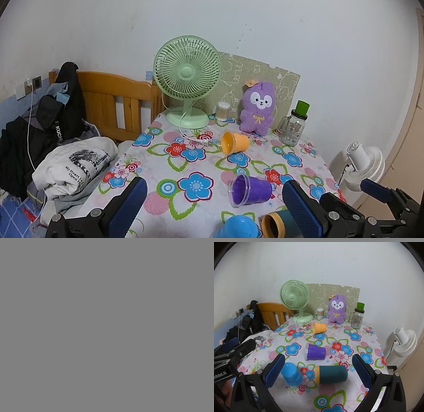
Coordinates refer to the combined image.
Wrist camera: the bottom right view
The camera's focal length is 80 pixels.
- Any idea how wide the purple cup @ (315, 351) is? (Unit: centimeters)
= 8.1
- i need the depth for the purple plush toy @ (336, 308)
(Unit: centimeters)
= 55.8
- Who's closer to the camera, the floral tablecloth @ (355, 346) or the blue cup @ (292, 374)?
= blue cup
